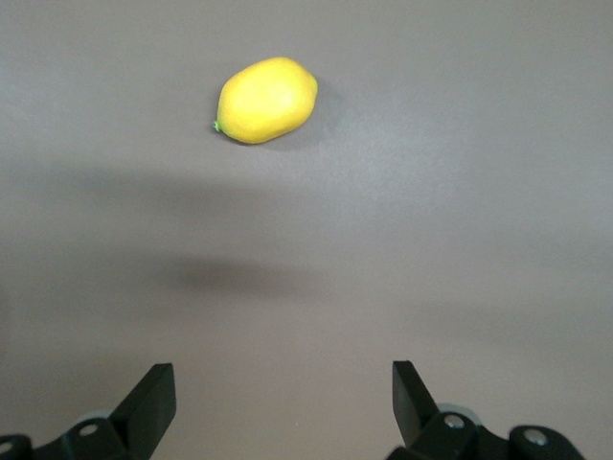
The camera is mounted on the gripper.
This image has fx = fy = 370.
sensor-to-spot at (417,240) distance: 36 cm.
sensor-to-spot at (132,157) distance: 33 cm.
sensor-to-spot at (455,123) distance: 34 cm.
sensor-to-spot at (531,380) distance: 39 cm.
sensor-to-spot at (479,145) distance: 34 cm.
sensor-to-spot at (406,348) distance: 38 cm.
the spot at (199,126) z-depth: 33 cm.
